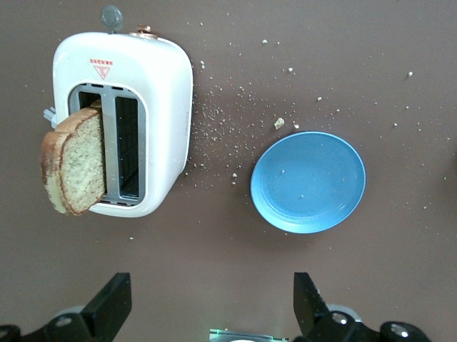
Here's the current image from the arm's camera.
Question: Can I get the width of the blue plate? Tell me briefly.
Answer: About 19.7 centimetres across.

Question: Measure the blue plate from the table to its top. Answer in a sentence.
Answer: I'd say 2.1 centimetres.

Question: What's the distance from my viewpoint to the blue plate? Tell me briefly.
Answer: Maybe 50.0 centimetres.

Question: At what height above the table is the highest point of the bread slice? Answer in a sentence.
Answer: It reaches 23.5 centimetres.

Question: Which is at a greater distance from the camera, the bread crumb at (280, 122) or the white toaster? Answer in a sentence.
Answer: The bread crumb lies farther out.

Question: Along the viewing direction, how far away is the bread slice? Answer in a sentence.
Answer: It's about 27.9 centimetres away.

